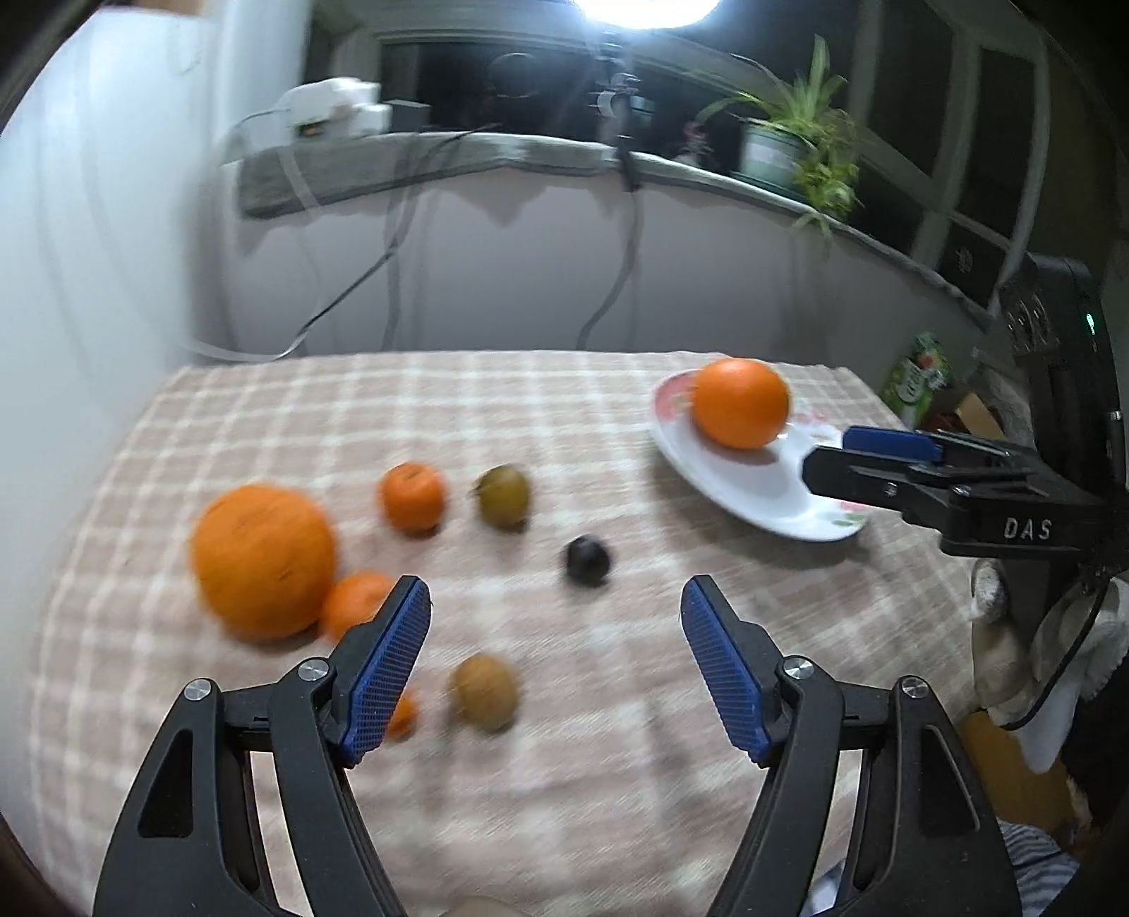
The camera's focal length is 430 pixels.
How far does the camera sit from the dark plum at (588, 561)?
About 20.4 centimeters
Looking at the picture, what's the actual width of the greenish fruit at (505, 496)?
About 3.0 centimeters
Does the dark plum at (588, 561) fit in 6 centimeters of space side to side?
Yes
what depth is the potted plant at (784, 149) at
About 43.9 centimeters
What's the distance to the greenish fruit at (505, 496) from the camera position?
About 21.9 centimeters
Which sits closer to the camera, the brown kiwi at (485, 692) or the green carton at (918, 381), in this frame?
The brown kiwi
